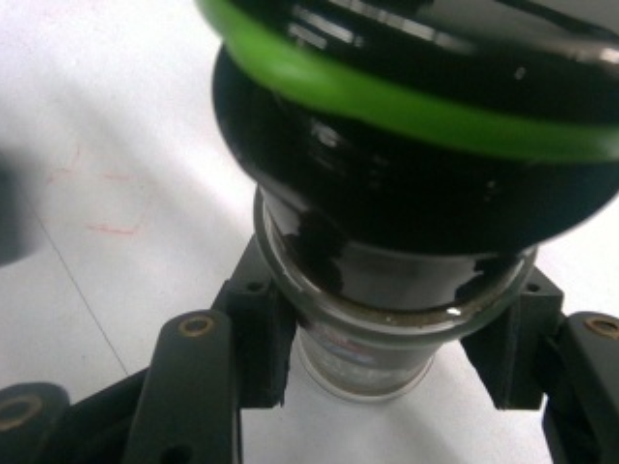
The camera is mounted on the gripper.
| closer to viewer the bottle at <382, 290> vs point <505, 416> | bottle at <382, 290> |
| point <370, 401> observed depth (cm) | 11.8 |
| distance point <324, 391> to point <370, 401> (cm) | 1.3 |
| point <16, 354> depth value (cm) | 13.2 |
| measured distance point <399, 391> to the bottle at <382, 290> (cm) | 7.0 |
